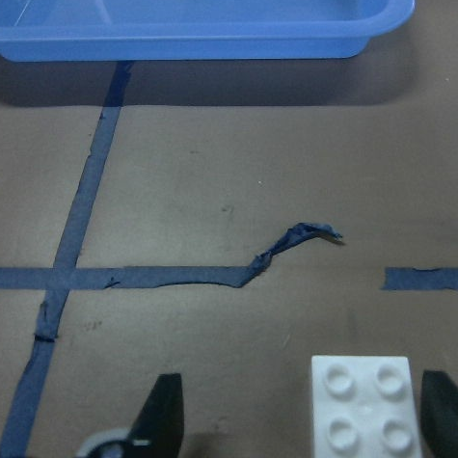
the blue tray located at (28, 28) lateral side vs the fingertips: left
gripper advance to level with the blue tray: 8.8 cm
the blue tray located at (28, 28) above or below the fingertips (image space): above
